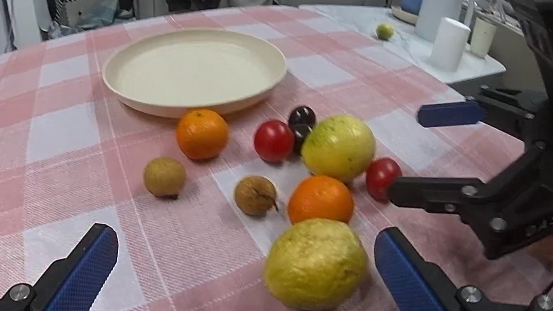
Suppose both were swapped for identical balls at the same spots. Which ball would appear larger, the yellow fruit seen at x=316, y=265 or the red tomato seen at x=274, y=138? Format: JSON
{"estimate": "the yellow fruit"}

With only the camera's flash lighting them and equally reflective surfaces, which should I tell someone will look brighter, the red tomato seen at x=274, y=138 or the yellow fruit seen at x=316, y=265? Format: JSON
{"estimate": "the yellow fruit"}

